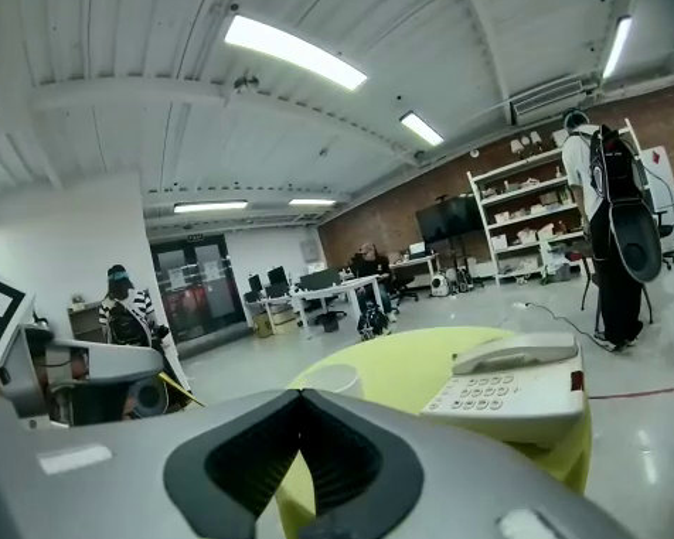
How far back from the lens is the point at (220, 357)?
~305.5 cm
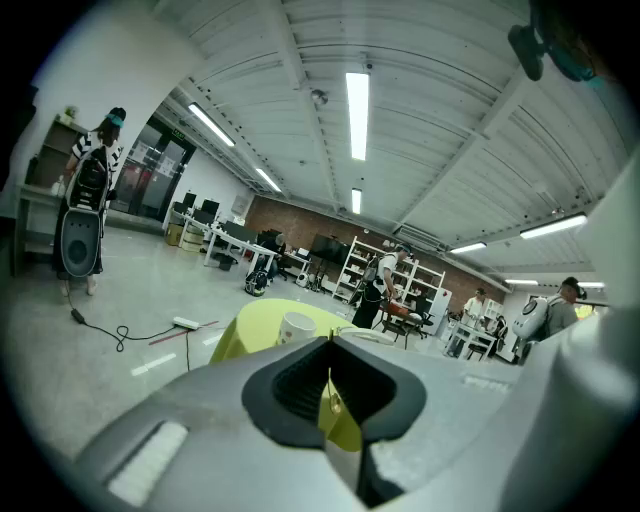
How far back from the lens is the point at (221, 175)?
~381.1 cm
